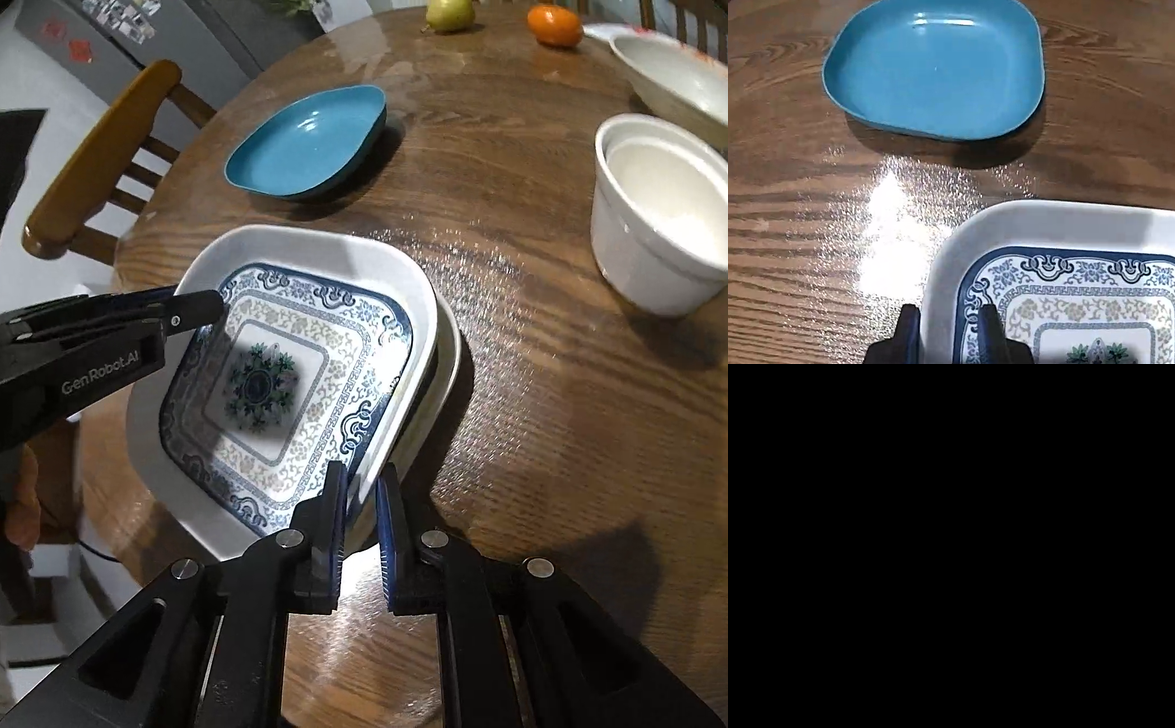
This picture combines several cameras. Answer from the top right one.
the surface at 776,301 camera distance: 151 millimetres
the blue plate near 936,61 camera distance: 208 millimetres
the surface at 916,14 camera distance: 223 millimetres
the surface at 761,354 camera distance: 138 millimetres
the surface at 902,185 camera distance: 176 millimetres
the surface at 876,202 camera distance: 172 millimetres
